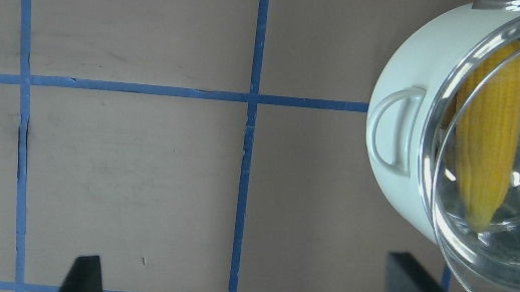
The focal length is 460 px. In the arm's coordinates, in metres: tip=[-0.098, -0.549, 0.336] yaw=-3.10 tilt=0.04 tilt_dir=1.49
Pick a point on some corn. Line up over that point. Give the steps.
Corn: at (487, 133)
Where the gripper would land: (217, 104)
Error right in the picture ≈ 0.234 m
Error up in the picture ≈ -0.013 m
Picture right, in the arm's axes = (cos(yaw), sin(yaw)) = (cos(-3.10), sin(-3.10)) = (-0.999, -0.042)
Picture up, in the arm's axes = (-sin(yaw), cos(yaw)) = (0.042, -0.999)
Move = error right × picture right + error up × picture up = 0.234 × (-0.999, -0.042) + (-0.013) × (0.042, -0.999) = (-0.234, 0.003) m
New position = tip + move = (-0.098, -0.549) + (-0.234, 0.003) = (-0.332, -0.546) m
Distance to move = √((-0.234)² + 0.003²) = 0.234 m
Lined up before the move (within 0.02 m)? 0.234 ≥ 0.02, so no
